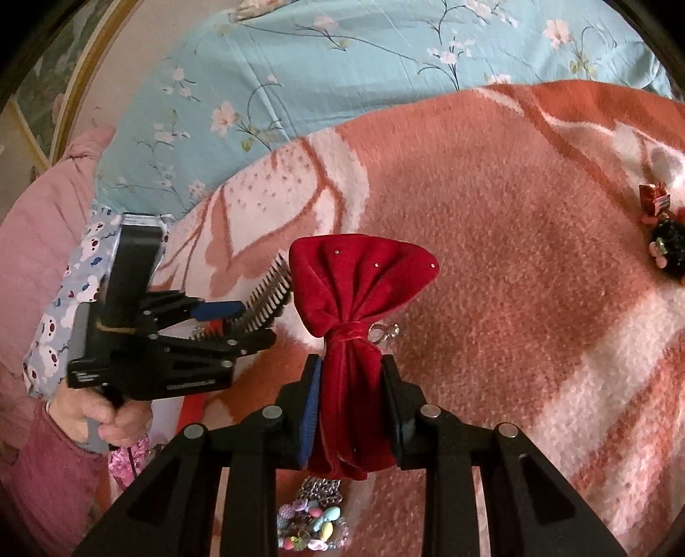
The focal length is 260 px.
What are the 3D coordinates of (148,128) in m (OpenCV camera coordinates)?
(-0.390, -0.327, 0.338)

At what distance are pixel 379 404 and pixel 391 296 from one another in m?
0.051

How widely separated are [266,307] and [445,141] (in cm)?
27.6

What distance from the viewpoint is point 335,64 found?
0.270 meters

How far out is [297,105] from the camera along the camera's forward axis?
32.4 cm

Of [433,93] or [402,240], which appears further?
[433,93]

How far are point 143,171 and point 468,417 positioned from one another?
69.8 centimetres

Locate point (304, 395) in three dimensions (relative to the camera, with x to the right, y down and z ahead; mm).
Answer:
(-15, 37, 91)

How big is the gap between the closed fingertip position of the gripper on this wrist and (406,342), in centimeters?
7.4

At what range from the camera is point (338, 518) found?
0.128 metres

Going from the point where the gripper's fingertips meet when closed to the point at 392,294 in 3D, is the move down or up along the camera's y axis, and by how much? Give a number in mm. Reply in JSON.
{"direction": "up", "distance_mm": 36}

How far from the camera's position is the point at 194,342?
0.159m

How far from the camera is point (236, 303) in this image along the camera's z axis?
0.811 ft

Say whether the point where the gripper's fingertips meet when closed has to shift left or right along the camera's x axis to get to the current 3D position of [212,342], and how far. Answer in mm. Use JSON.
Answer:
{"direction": "left", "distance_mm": 96}

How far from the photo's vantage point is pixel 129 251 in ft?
0.329

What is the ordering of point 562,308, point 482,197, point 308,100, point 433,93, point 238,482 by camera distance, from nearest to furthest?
point 238,482 → point 562,308 → point 482,197 → point 433,93 → point 308,100

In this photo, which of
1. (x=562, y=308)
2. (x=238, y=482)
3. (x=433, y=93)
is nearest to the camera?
(x=238, y=482)

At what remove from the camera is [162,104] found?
0.302m

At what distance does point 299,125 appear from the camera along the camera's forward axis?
1.157 feet

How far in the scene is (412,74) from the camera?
0.268 meters

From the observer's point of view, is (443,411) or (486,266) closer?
(443,411)

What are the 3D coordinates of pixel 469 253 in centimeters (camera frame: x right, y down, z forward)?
(9.8, -3.1, 19.3)

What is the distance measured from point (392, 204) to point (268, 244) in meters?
0.169

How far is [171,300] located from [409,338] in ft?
0.672

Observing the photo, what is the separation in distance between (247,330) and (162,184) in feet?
1.586

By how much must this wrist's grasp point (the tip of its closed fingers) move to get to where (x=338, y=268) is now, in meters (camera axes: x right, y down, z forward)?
(-0.005, -0.049, 0.003)
